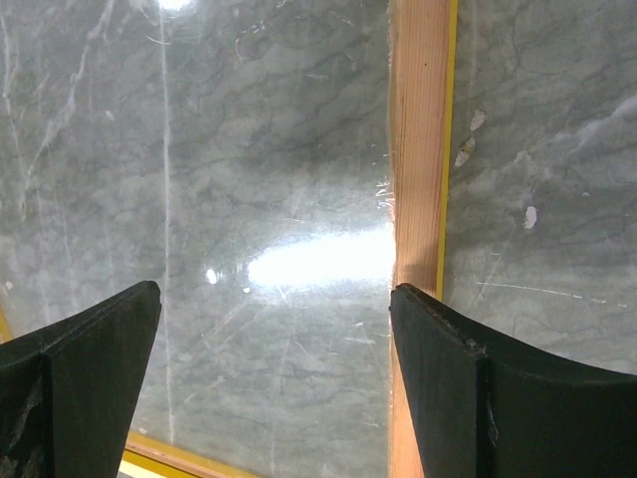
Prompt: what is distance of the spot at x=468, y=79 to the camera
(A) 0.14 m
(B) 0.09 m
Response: A

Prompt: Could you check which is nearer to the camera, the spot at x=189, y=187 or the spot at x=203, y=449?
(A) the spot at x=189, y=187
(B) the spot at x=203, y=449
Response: A

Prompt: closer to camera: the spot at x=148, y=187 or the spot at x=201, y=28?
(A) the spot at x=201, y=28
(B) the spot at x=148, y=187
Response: A

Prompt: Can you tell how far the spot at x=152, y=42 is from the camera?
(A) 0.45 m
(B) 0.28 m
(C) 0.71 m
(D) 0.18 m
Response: D

